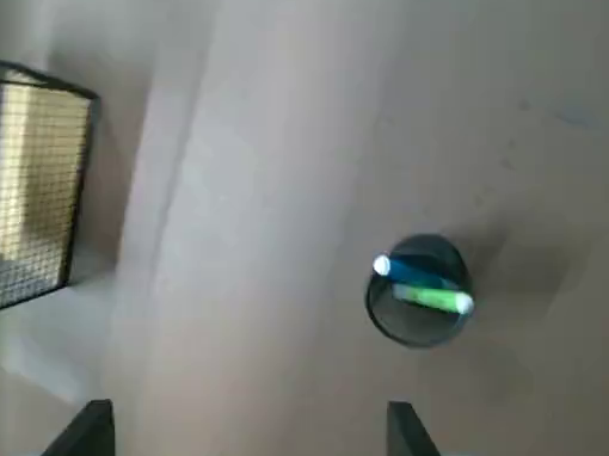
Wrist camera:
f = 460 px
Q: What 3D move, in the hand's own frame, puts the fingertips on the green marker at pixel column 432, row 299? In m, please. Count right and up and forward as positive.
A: +0.143, -0.024, +0.251
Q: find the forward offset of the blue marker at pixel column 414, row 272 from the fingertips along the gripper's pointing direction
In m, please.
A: 0.249
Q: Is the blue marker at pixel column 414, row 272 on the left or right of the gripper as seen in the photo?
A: right
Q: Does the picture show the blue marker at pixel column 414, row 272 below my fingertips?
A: no
